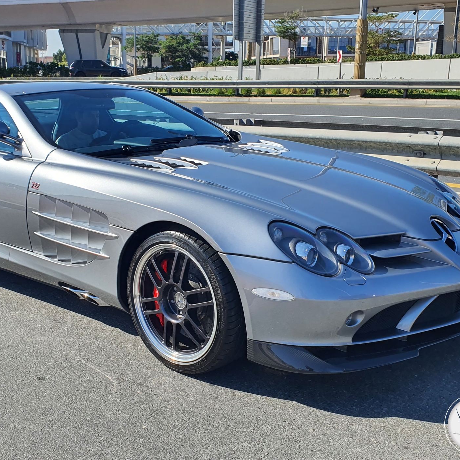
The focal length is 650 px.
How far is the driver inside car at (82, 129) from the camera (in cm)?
402.3
